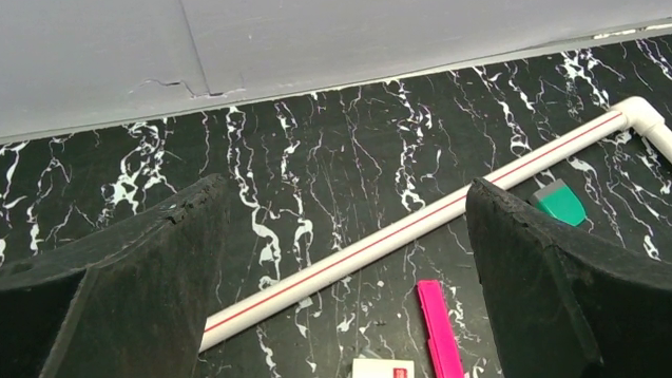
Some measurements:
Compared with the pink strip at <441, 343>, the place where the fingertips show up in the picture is higher.
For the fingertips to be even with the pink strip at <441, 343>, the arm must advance 0.04 m.
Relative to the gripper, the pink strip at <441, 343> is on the right.
